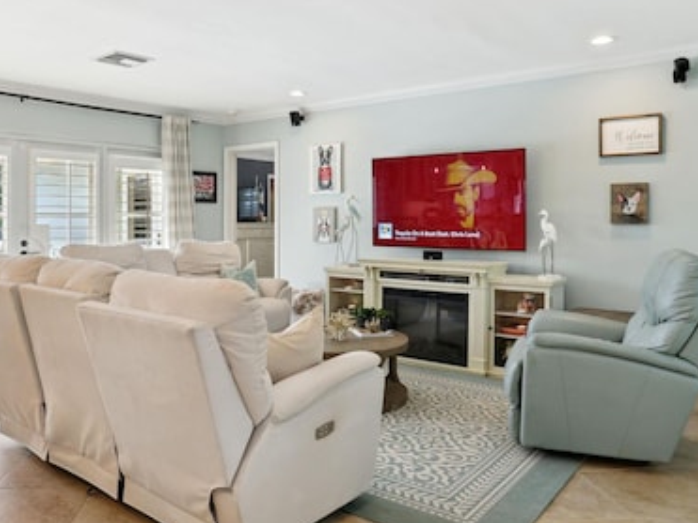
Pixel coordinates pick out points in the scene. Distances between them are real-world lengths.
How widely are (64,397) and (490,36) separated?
337cm

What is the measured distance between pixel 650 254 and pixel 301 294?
284 centimetres

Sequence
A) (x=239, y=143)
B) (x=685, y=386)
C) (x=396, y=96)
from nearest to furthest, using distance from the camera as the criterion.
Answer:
(x=685, y=386) → (x=396, y=96) → (x=239, y=143)

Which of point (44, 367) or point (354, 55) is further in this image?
point (354, 55)

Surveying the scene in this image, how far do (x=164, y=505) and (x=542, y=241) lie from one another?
3.60 m

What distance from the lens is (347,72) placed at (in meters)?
5.05

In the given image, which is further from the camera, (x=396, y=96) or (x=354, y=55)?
(x=396, y=96)

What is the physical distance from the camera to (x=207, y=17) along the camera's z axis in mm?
3537

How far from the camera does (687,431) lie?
12.2ft

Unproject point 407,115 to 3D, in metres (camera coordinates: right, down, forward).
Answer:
(0.54, -1.38, 5.81)

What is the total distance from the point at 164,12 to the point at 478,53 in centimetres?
230

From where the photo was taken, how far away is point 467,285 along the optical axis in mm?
5003

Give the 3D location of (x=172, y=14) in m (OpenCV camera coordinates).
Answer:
(-1.04, -1.45, 3.46)

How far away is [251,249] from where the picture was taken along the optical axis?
8.08 m

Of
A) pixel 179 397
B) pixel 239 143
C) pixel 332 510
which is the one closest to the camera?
pixel 179 397

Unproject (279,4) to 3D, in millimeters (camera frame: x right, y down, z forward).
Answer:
(-395, -1438, 3357)

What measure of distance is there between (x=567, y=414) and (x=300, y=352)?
1.52m

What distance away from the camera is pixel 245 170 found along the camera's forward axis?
8.24 meters

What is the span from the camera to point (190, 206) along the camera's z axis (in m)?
6.67

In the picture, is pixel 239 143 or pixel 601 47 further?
pixel 239 143

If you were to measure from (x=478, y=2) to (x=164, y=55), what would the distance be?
227 cm

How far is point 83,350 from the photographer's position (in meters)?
2.43

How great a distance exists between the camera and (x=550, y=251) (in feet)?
16.7
